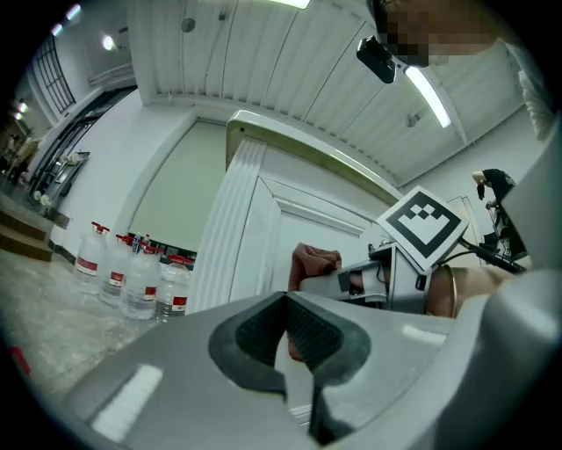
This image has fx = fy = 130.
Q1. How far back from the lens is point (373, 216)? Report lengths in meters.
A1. 0.3

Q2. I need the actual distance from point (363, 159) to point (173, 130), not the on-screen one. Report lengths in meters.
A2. 3.2

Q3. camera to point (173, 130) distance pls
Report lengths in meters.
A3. 1.3

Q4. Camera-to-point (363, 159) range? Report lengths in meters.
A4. 2.2

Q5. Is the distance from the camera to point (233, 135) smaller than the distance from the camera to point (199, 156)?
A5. Yes

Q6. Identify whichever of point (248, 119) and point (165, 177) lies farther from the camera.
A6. point (165, 177)

